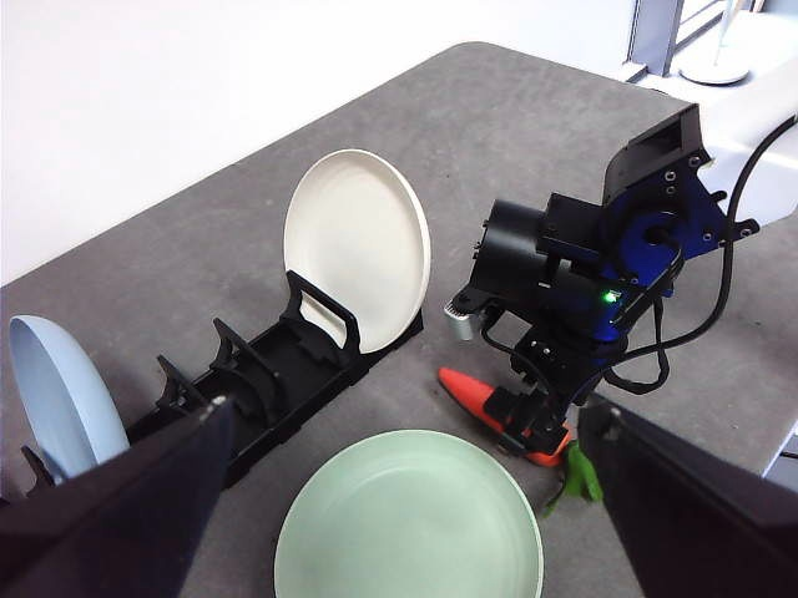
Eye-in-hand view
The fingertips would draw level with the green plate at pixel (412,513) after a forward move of 257 mm.
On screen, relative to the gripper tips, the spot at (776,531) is lower.
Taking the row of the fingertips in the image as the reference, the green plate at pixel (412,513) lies below it.
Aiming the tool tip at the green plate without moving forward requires 3 mm to the right and 254 mm down.
